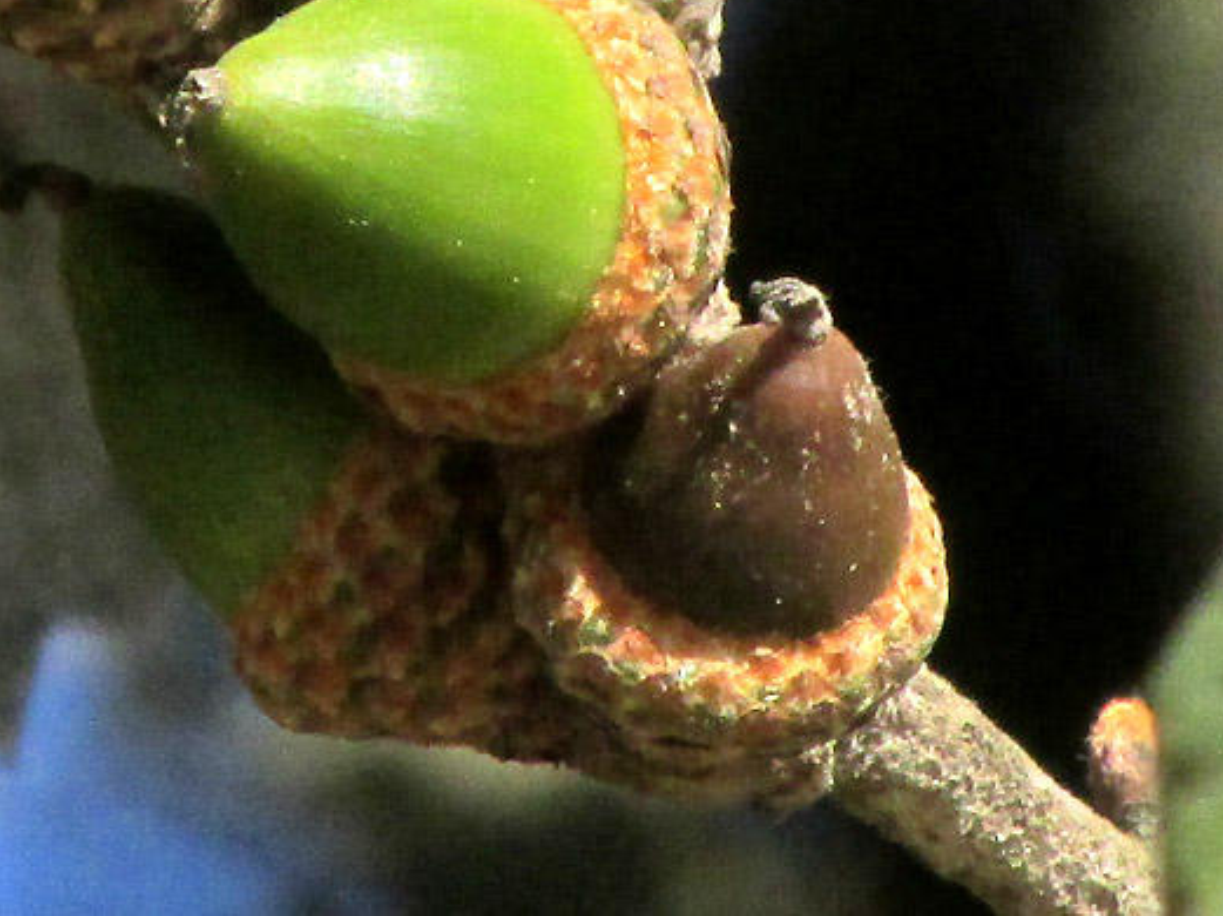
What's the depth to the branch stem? Depth: 9.6 cm.
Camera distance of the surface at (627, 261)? That's 8.0 cm.
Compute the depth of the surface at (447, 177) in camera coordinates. It's about 7.7 cm away.
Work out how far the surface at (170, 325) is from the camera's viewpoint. 8.6 cm from the camera.
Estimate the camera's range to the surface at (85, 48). Close to 8.5 cm.
